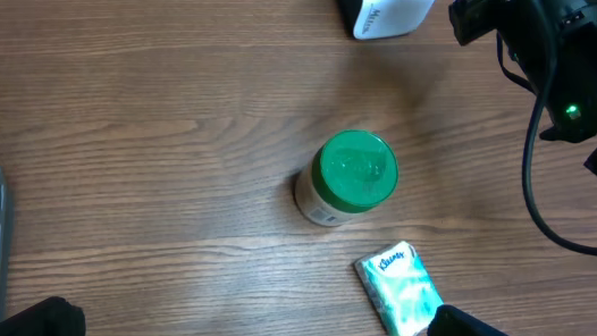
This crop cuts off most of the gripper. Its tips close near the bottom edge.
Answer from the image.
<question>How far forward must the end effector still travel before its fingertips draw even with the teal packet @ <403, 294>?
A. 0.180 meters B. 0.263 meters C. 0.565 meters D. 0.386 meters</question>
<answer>A. 0.180 meters</answer>
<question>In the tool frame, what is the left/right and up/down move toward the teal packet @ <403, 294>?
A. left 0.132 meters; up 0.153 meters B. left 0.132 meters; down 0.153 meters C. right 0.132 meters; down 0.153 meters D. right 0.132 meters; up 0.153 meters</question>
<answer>C. right 0.132 meters; down 0.153 meters</answer>
